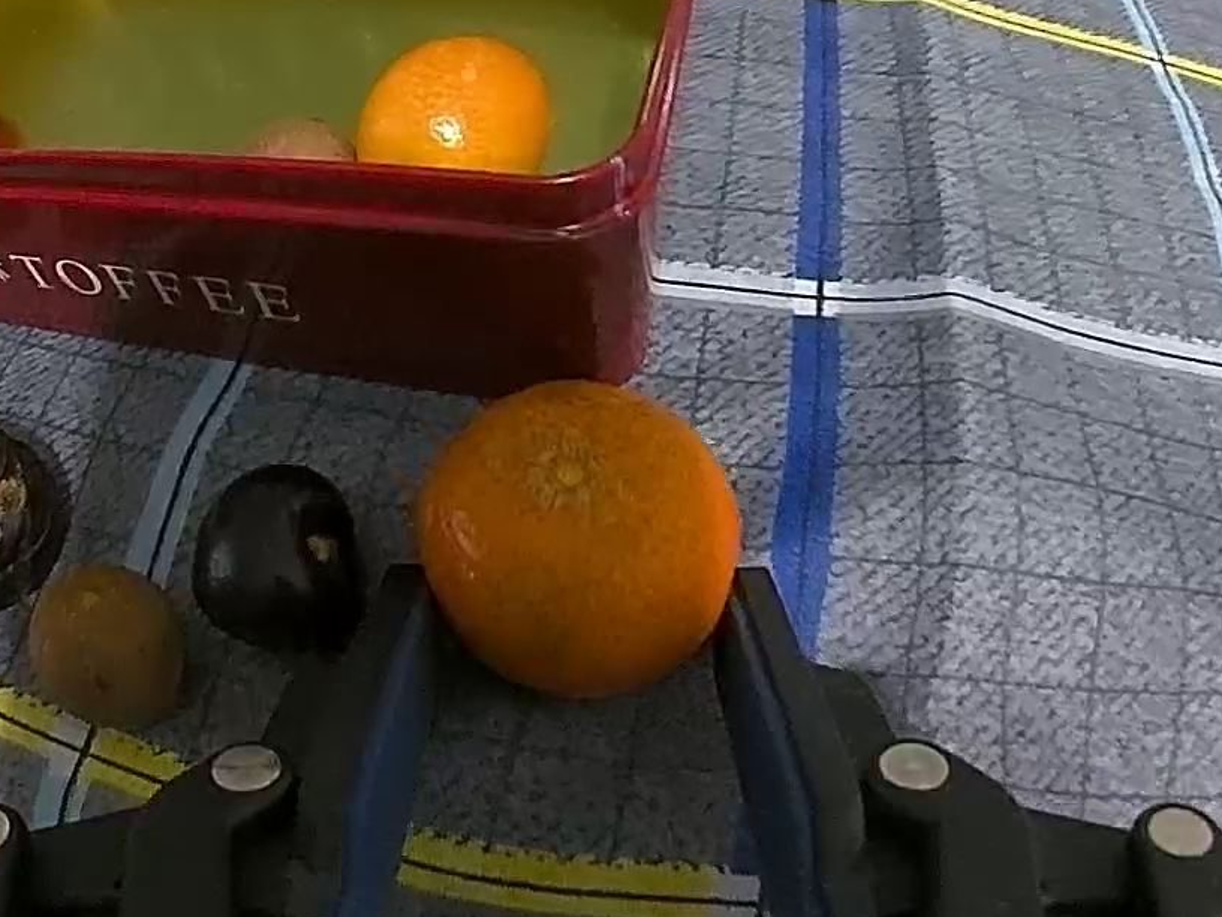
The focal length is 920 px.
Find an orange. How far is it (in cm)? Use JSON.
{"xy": [578, 537], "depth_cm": 10.3}
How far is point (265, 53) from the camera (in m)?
0.216
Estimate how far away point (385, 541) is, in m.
0.141
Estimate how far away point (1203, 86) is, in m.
0.210
